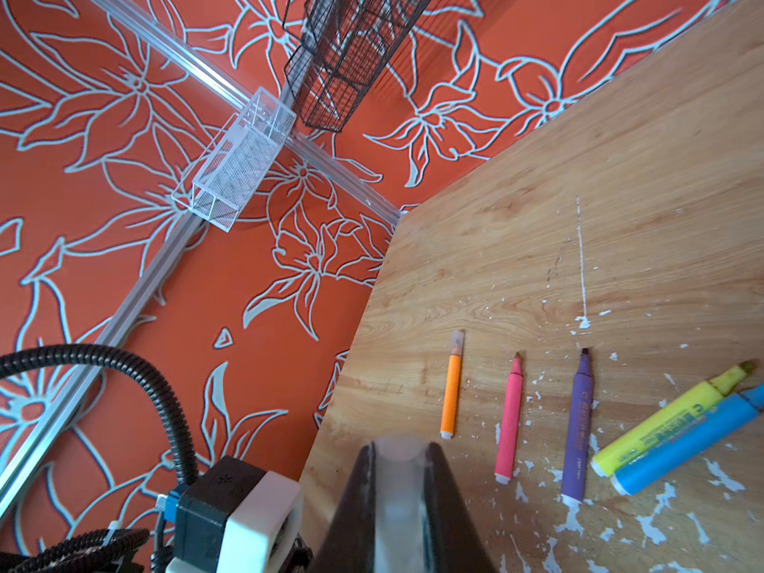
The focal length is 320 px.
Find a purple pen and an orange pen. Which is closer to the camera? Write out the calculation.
Purple pen: pixel (578, 426), depth ≈ 27.1 cm
Orange pen: pixel (451, 392), depth ≈ 41.4 cm
Compare the depths: 27.1 < 41.4
Answer: purple pen
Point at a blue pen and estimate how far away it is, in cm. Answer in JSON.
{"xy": [697, 440], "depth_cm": 20.8}
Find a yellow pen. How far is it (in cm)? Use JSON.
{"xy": [672, 417], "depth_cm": 22.3}
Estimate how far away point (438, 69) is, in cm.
57.8
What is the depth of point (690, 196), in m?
0.297
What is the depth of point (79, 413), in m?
0.543
